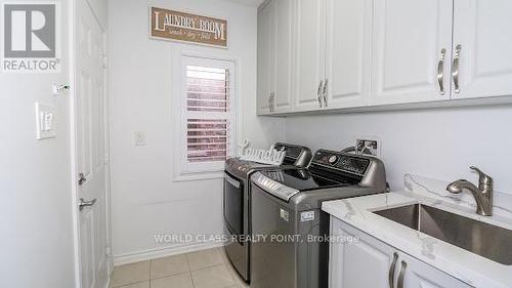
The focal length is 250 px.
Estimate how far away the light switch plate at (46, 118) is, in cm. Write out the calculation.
Opposite edges: (43, 103), (45, 139)
Real size ~ 13.7 cm
Size in the image = sqrt((45 - 43)**2 + (139 - 103)**2) = 36 px
Distance = focal length * real size / size in the image = 250 * 13.7 / 36 = 95.1 cm
